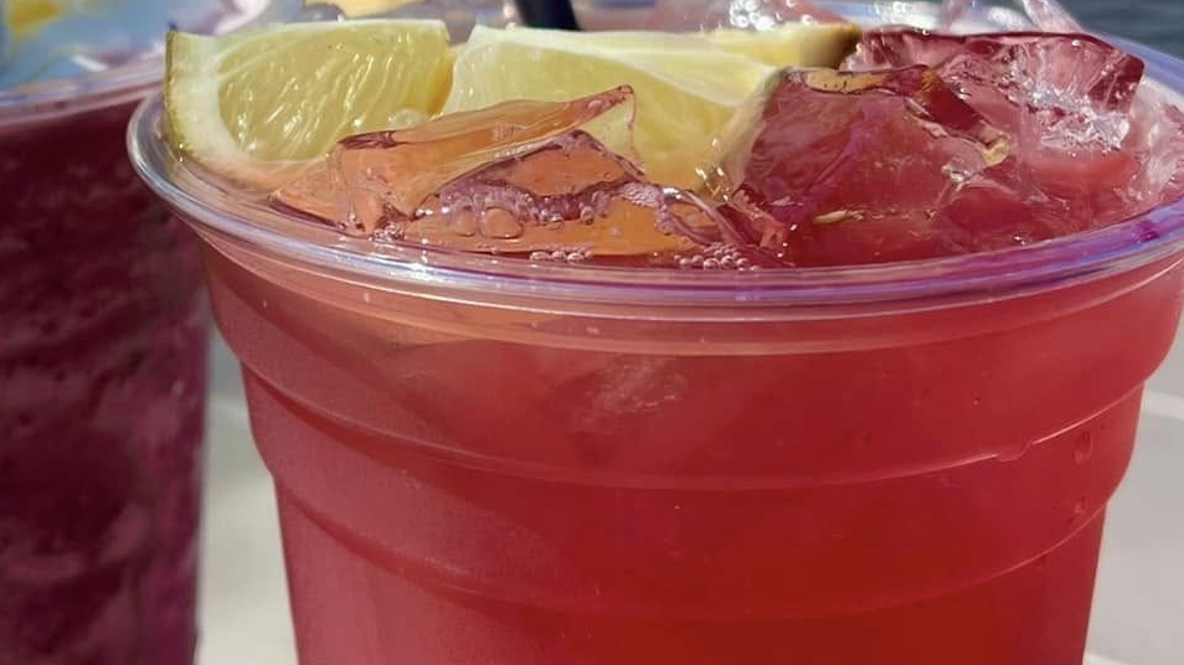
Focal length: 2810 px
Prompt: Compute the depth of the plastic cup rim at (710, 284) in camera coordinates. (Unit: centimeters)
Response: 22.4

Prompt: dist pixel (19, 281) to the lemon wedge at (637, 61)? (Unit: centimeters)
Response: 7.3

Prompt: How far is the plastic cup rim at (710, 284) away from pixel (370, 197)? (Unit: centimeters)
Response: 3.2

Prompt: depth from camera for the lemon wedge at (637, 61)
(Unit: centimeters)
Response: 25.7

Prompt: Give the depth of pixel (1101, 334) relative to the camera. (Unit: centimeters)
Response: 24.2

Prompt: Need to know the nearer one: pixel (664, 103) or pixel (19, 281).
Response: pixel (664, 103)

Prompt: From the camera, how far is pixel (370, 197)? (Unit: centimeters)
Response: 24.0

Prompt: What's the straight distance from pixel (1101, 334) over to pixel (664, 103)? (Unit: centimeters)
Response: 4.4

